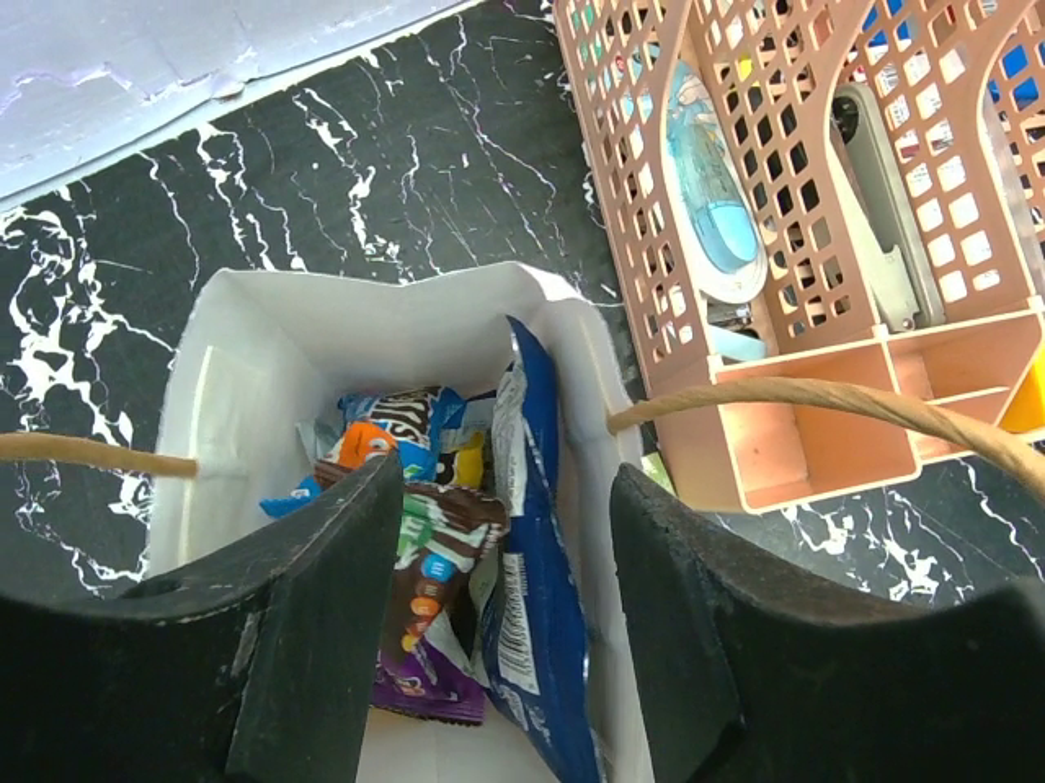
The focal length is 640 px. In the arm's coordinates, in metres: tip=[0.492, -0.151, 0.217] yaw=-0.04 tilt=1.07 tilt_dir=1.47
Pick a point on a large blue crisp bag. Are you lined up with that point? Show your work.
Large blue crisp bag: pixel (531, 648)
Spot straight below the gripper: (489, 486)
Gap right in the image ≈ 0.012 m
Gap up in the image ≈ -0.045 m
Image right, in the arm's axes = (cos(yaw), sin(yaw)) = (cos(-0.04), sin(-0.04)) = (0.999, -0.040)
Image up, in the arm's axes = (-sin(yaw), cos(yaw)) = (0.040, 0.999)
Move = gap right × image right + gap up × image up = 0.012 × (0.999, -0.040) + (-0.045) × (0.040, 0.999) = (0.010, -0.045) m
Target = tip + move = (0.492, -0.151) + (0.010, -0.045) = (0.502, -0.196) m
Distance to move = √(0.010² + (-0.045)²) = 0.046 m
Lined up (within 0.02 m)? 0.046 ≥ 0.02, so no
